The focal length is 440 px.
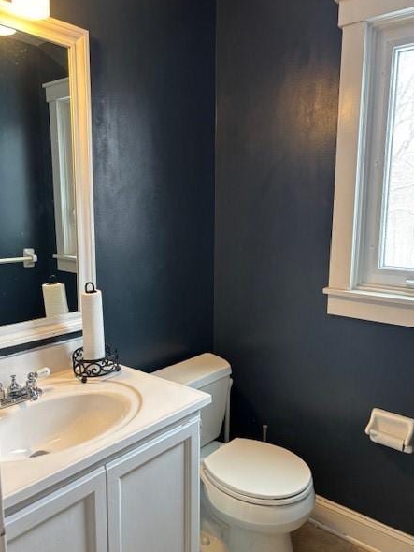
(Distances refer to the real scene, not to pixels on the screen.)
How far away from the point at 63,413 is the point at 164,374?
1.85 feet

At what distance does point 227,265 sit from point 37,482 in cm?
141

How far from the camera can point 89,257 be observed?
1.66m

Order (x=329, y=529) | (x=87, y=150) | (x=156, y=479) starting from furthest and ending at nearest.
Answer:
(x=329, y=529) > (x=87, y=150) > (x=156, y=479)

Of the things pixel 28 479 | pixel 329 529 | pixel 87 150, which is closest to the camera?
pixel 28 479

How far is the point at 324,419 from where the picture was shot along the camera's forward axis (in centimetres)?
195

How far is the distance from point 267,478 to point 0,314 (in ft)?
3.57

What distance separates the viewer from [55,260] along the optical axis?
1582mm

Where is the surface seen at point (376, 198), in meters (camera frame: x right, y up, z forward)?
(0.67, 0.31, 1.76)

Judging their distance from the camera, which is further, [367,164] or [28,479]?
[367,164]

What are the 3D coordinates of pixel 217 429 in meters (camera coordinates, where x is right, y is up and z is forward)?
(0.05, -0.71, 2.05)

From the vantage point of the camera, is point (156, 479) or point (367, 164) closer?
point (156, 479)

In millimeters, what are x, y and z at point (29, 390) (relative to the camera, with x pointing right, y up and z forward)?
(-553, -357, 1390)

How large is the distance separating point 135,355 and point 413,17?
5.48ft

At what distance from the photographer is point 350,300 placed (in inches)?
70.5

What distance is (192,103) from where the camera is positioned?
202 centimetres

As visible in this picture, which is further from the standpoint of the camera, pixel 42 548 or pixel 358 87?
pixel 358 87

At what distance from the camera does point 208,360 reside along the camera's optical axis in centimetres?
211

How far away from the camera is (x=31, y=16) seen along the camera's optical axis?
136 centimetres

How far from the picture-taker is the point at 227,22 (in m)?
2.04

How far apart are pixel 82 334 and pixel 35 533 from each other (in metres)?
0.72

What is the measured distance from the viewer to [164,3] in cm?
182

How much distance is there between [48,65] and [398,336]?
159 centimetres
